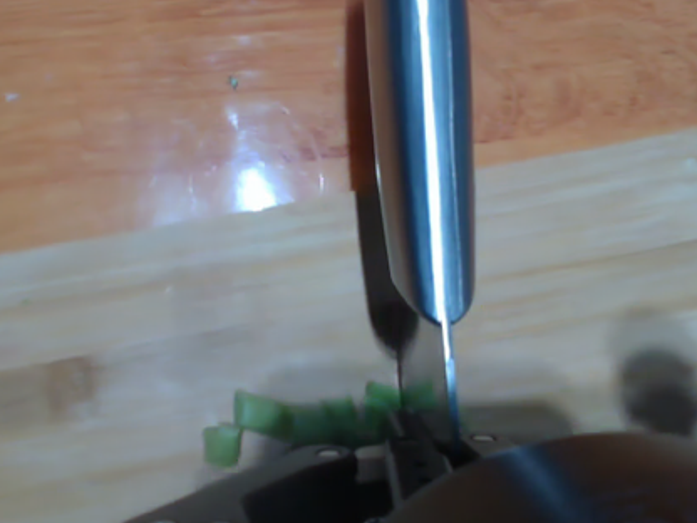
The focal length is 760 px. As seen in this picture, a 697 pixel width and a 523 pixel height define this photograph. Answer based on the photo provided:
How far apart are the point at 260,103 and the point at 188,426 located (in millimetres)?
113

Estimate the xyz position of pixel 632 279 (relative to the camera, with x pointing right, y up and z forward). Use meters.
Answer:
(0.092, -0.006, 0.256)

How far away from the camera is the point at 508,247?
0.252 meters

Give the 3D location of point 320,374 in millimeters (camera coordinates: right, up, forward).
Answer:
(-9, -36, 242)

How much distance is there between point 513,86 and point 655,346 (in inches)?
3.93

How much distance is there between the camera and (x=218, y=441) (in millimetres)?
237

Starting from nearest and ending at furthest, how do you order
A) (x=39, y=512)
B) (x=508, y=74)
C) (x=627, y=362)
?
(x=39, y=512) < (x=627, y=362) < (x=508, y=74)

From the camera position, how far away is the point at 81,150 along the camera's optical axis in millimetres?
256

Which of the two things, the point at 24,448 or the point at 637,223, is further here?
the point at 637,223

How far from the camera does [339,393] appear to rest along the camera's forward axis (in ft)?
0.795

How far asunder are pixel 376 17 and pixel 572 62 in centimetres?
12.6

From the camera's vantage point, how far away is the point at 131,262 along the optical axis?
23.9 cm

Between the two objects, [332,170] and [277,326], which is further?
[332,170]

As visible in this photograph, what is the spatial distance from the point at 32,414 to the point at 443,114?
15.7 centimetres

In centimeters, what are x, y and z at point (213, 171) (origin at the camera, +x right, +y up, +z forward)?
(-4.7, 3.1, 26.0)

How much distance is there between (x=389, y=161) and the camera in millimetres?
176

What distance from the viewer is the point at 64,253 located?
0.778ft

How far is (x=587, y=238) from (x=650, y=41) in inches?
3.17

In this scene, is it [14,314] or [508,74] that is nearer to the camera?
[14,314]

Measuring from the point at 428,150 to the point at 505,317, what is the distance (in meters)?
0.097

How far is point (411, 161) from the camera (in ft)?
0.563

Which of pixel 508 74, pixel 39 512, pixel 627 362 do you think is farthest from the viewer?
pixel 508 74

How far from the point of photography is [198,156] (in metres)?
0.260
